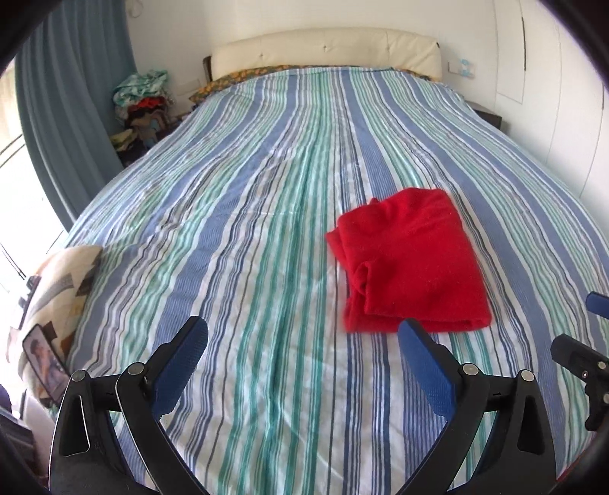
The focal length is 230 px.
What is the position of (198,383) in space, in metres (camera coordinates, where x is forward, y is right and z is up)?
(0.219, -0.114, -0.149)

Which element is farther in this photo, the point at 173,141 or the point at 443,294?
the point at 173,141

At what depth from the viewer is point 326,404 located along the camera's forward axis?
197mm

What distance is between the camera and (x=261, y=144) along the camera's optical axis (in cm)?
70.7

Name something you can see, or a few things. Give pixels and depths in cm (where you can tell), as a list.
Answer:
- patterned cushion (53, 297)
- cream headboard (323, 53): 110.3 cm
- blue curtain (68, 106)
- phone (45, 361)
- striped bed cover (247, 228): 39.1 cm
- folded red garment (411, 262): 26.4 cm

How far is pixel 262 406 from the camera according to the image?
200mm

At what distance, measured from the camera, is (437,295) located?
0.232 metres

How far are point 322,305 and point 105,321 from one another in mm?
364

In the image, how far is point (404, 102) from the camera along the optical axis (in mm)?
955

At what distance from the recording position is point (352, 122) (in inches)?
32.24

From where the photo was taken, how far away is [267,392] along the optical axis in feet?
0.688

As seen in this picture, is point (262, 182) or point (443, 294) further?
point (262, 182)

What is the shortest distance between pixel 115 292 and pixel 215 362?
0.266 meters

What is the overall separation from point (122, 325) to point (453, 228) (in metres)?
0.527

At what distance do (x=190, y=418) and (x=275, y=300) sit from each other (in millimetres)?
179

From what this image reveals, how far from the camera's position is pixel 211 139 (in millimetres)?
869

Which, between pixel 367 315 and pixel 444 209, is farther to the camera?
pixel 444 209

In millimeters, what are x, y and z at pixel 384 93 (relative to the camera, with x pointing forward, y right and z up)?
(1008, 464, 864)
